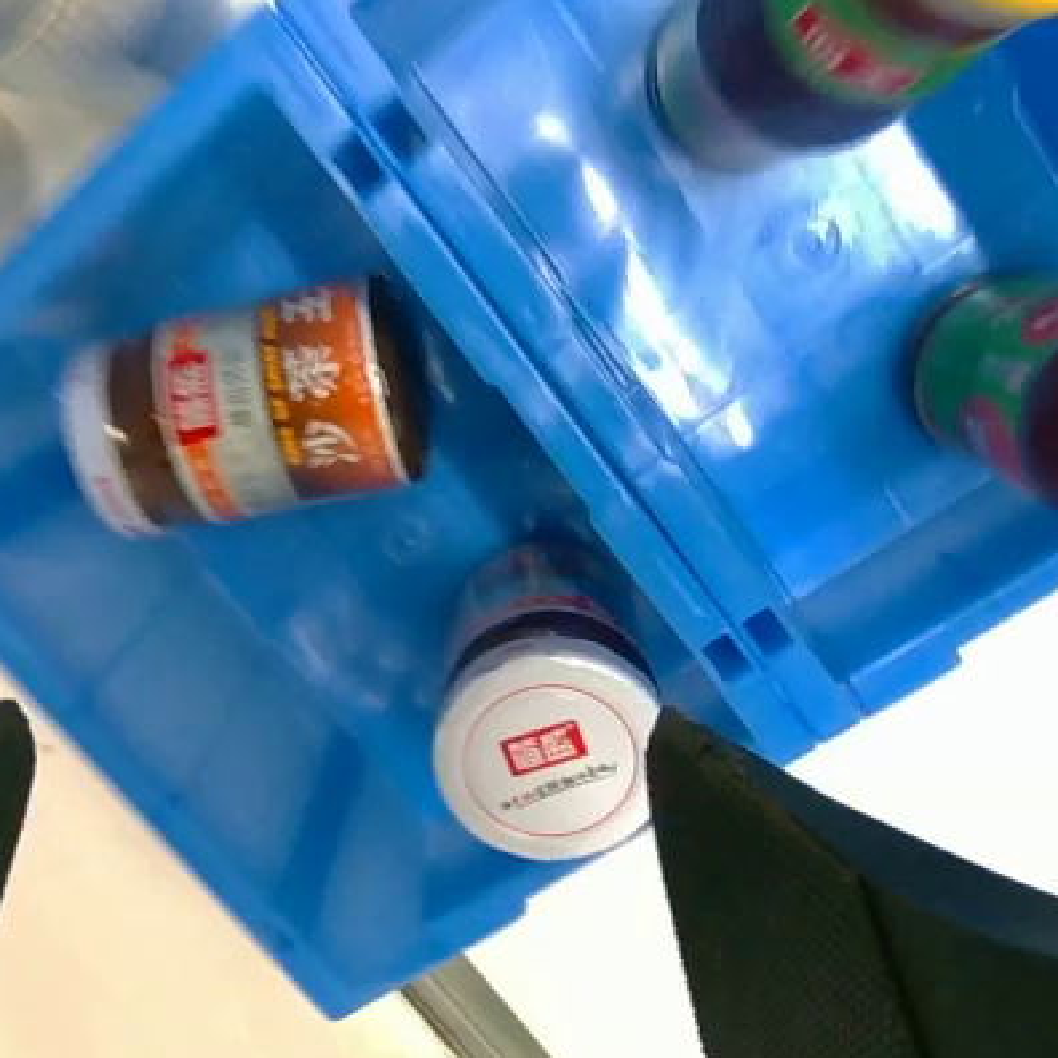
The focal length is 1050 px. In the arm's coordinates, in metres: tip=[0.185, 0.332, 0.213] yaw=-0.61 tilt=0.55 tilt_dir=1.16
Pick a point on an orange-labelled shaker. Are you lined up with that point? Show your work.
Orange-labelled shaker: pixel (249, 436)
Spot straight below the gripper: (440, 447)
Gap right in the picture ≈ -0.047 m
Gap up in the picture ≈ 0.015 m
Picture right, in the arm's axes = (cos(yaw), sin(yaw)) = (cos(-0.61), sin(-0.61)) = (0.820, -0.573)
Picture up, in the arm's axes = (-sin(yaw), cos(yaw)) = (0.573, 0.820)
Move = gap right * picture right + gap up * picture up = -0.047 * (0.820, -0.573) + 0.015 * (0.573, 0.820) = (-0.030, 0.039) m
Target = tip + move = (0.185, 0.332) + (-0.030, 0.039) = (0.155, 0.371) m
Length of the move = sqrt((-0.030)^2 + 0.039^2) = 0.049 m
Lined up (within 0.02 m)? 0.049 >= 0.02, so no
